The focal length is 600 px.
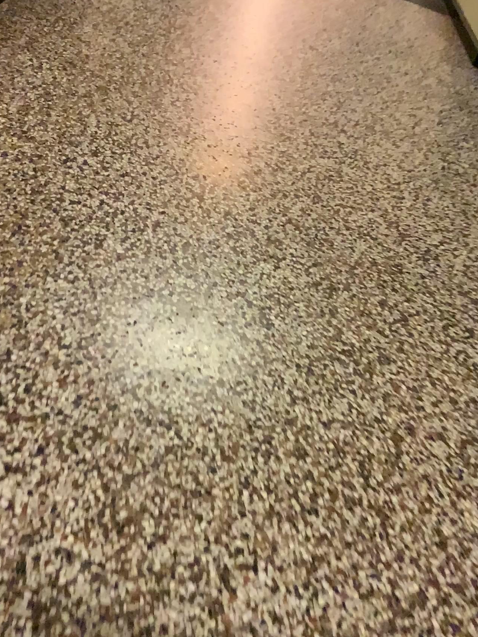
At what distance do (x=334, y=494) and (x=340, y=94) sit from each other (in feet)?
8.05

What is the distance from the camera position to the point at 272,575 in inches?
49.9

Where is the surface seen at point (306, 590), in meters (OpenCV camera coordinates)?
(0.14, 0.57, 1.27)

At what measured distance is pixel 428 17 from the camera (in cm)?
491

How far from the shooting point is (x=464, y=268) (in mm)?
2336

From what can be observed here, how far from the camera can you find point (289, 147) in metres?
2.63

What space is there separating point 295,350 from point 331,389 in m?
0.16

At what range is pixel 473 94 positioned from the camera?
3.88 meters

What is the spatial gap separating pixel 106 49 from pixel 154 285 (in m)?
1.55

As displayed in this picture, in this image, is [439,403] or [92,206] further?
[92,206]

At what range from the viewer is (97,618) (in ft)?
3.65

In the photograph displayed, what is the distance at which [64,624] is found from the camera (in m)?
1.09

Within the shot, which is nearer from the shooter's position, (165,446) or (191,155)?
(165,446)

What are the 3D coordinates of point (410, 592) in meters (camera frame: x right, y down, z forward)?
(0.38, 0.61, 1.32)

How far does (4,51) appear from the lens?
97.0 inches

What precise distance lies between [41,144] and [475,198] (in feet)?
6.32

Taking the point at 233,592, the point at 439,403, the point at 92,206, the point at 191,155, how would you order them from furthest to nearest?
1. the point at 191,155
2. the point at 92,206
3. the point at 439,403
4. the point at 233,592

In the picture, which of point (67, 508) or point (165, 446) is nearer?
point (67, 508)

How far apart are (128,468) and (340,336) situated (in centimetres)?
81

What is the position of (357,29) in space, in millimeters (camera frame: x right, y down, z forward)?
(818, -1999, 4137)

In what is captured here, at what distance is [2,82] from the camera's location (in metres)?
2.29

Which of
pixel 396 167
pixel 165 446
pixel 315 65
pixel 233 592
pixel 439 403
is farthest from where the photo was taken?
pixel 315 65

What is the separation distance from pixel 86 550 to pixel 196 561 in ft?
0.74
